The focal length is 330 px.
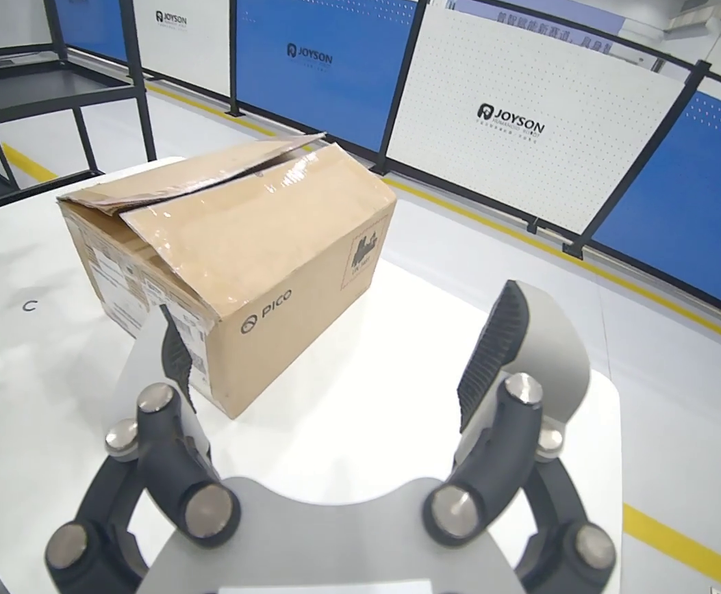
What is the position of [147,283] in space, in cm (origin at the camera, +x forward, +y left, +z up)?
(28.0, 18.8, 0.8)

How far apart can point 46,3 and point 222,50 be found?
224.7cm

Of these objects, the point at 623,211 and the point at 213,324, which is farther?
the point at 623,211

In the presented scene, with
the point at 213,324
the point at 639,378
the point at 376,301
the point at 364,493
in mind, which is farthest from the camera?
the point at 639,378

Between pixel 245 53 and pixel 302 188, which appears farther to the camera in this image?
pixel 245 53

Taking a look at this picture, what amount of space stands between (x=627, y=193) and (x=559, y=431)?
2.459m

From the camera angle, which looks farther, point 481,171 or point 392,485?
point 481,171

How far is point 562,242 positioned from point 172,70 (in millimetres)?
3669

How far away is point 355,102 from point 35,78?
6.592 feet

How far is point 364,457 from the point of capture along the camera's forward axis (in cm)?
36.0

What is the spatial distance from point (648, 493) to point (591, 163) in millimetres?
1690

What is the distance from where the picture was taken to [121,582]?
61mm

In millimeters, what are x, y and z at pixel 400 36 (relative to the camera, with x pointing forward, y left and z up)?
(1970, -251, 1639)

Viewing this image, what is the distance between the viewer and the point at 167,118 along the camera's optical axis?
2385 mm

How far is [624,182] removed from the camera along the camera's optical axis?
1.893 meters

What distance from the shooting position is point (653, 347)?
1.658 m

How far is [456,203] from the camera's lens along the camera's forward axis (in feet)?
7.628

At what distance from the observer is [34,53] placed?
8.878ft

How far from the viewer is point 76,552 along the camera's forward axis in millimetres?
61

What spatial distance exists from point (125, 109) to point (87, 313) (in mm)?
2896

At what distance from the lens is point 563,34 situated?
170.6cm

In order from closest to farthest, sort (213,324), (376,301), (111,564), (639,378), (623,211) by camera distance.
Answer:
(111,564)
(213,324)
(376,301)
(639,378)
(623,211)

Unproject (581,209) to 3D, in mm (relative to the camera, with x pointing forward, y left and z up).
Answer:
(2088, -1389, 529)
